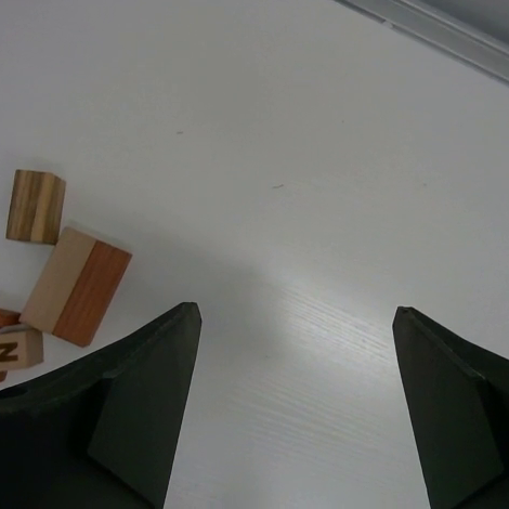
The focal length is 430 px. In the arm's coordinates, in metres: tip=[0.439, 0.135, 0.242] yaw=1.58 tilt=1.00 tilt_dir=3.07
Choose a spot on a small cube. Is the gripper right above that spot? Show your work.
Small cube: at (37, 190)
Where the gripper would land: (261, 314)
Error right in the image ≈ -0.190 m
Error up in the image ≈ 0.105 m
Image right, in the arm's axes = (cos(yaw), sin(yaw)) = (cos(1.58), sin(1.58)) = (-0.009, 1.000)
Image up, in the arm's axes = (-sin(yaw), cos(yaw)) = (-1.000, -0.009)
Move = error right × image right + error up × image up = -0.190 × (-0.009, 1.000) + 0.105 × (-1.000, -0.009) = (-0.103, -0.191) m
Goal = tip + move = (0.439, 0.135) + (-0.103, -0.191) = (0.336, -0.056) m
Distance to move = √((-0.103)² + (-0.191)²) = 0.217 m
Lined up (within 0.02 m)? 0.217 ≥ 0.02, so no
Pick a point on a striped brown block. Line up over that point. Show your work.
Striped brown block: at (82, 273)
Where the gripper would land: (261, 314)
Error right in the image ≈ -0.156 m
Error up in the image ≈ 0.036 m
Image right, in the arm's axes = (cos(yaw), sin(yaw)) = (cos(1.58), sin(1.58)) = (-0.009, 1.000)
Image up, in the arm's axes = (-sin(yaw), cos(yaw)) = (-1.000, -0.009)
Move = error right × image right + error up × image up = -0.156 × (-0.009, 1.000) + 0.036 × (-1.000, -0.009) = (-0.035, -0.156) m
Goal = tip + move = (0.439, 0.135) + (-0.035, -0.156) = (0.404, -0.021) m
Distance to move = √((-0.035)² + (-0.156)²) = 0.160 m
Lined up before moving (within 0.02 m)? 0.160 ≥ 0.02, so no
